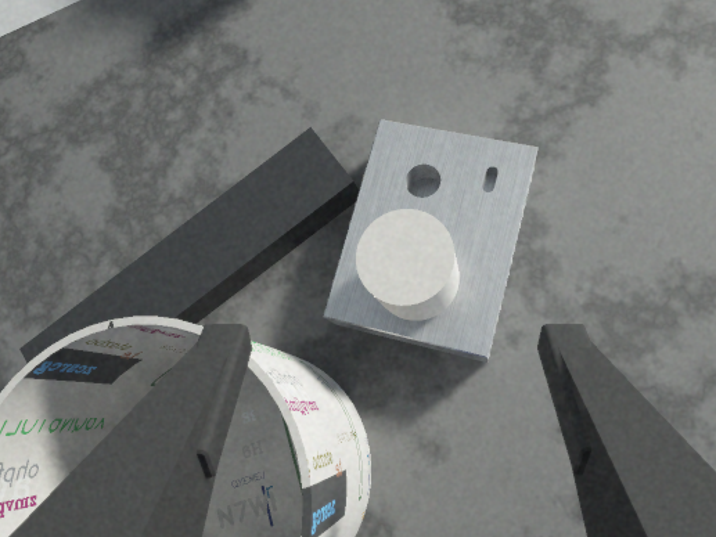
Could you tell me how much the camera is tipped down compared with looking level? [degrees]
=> approximately 71 degrees
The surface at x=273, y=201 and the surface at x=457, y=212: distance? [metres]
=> approximately 0.074 metres
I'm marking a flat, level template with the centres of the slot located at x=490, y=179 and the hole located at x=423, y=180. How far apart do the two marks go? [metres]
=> approximately 0.025 metres
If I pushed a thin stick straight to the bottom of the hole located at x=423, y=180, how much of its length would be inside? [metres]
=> approximately 0.013 metres
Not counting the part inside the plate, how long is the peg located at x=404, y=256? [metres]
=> approximately 0.030 metres
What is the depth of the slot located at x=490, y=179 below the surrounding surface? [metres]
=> approximately 0.007 metres
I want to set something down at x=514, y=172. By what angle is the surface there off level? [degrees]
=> approximately 0 degrees
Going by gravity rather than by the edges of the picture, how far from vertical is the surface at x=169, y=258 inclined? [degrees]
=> approximately 90 degrees
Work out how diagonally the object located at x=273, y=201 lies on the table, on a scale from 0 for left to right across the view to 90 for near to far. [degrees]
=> approximately 36 degrees
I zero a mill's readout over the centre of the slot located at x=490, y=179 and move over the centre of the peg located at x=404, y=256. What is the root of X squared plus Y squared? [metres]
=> approximately 0.046 metres
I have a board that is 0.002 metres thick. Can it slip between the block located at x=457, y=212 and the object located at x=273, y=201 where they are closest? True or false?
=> true
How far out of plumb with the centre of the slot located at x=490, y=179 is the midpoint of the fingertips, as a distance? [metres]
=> approximately 0.071 metres
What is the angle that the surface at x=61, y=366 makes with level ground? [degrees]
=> approximately 90 degrees
